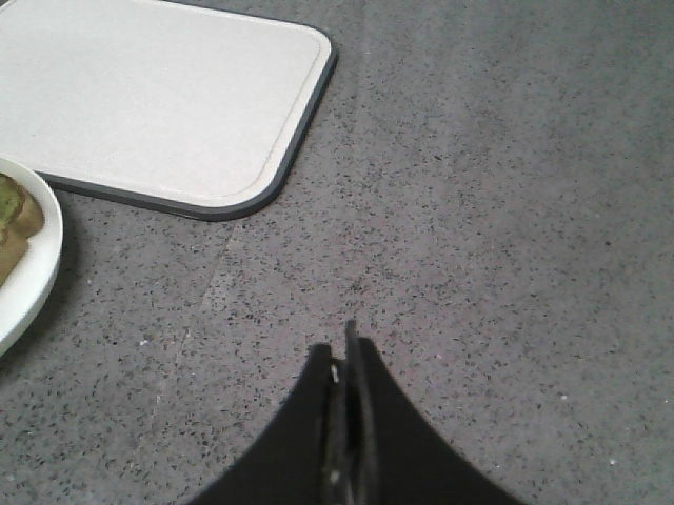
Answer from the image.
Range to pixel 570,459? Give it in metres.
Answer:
0.246 metres
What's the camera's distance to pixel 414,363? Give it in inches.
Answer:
10.8 inches
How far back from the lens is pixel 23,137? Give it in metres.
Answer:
0.361 metres
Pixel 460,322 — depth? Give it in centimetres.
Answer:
29.1 centimetres
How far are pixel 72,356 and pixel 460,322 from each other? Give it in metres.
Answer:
0.206 metres
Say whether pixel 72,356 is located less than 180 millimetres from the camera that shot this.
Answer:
no
